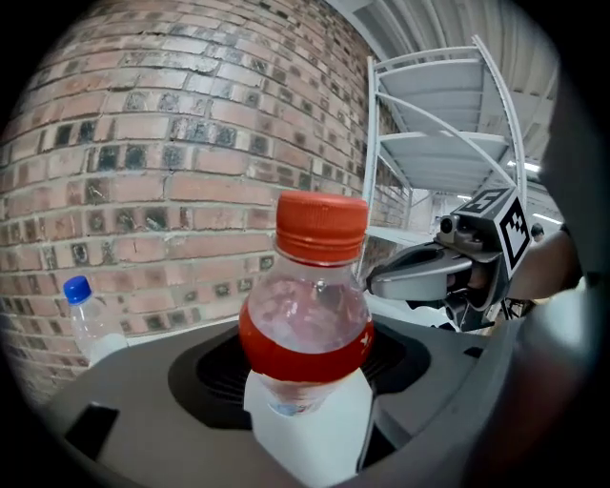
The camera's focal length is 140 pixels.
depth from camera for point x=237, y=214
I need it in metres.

0.316 metres

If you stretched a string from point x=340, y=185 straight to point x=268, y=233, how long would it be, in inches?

13.5 inches

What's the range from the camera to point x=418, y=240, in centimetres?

46.0 centimetres

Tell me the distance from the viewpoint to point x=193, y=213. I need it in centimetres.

25.2 centimetres

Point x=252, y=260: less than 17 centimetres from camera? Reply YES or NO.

NO

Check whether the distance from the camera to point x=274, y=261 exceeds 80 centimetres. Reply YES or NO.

NO

